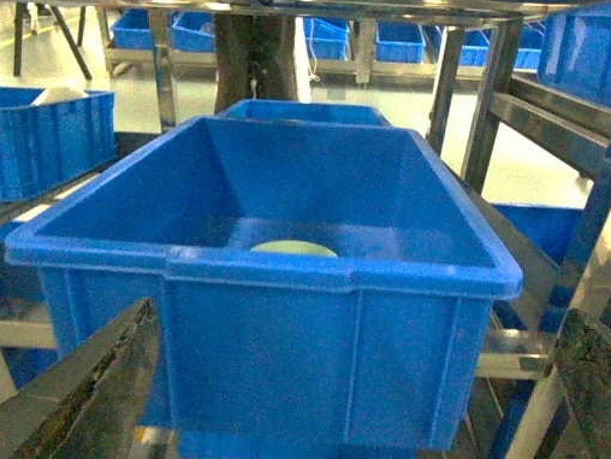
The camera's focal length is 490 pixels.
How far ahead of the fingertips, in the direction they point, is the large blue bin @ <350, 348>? 0.167 metres
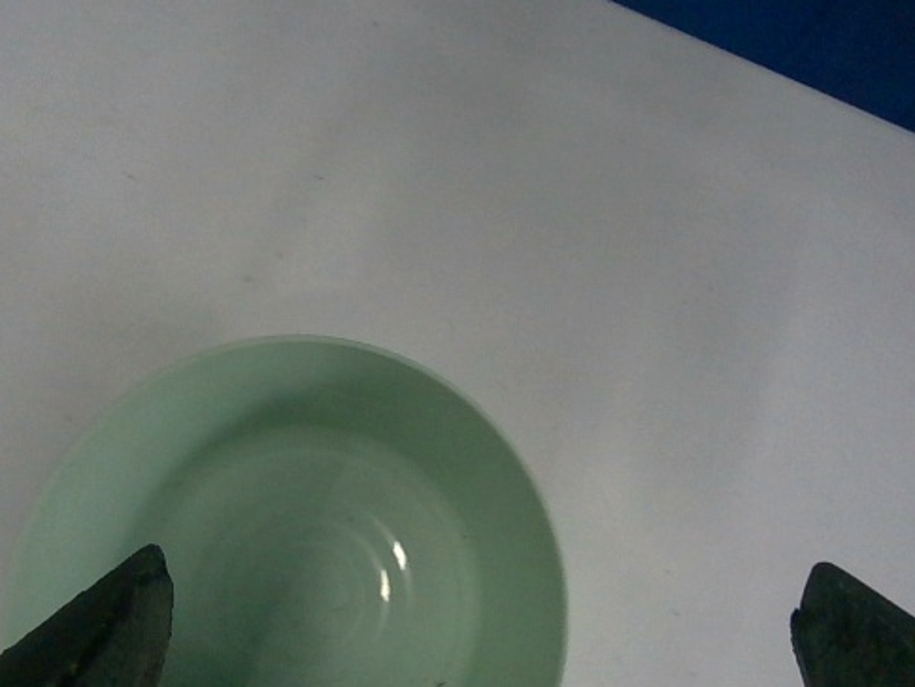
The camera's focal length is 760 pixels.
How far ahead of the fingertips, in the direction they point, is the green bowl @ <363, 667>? 0.065 metres
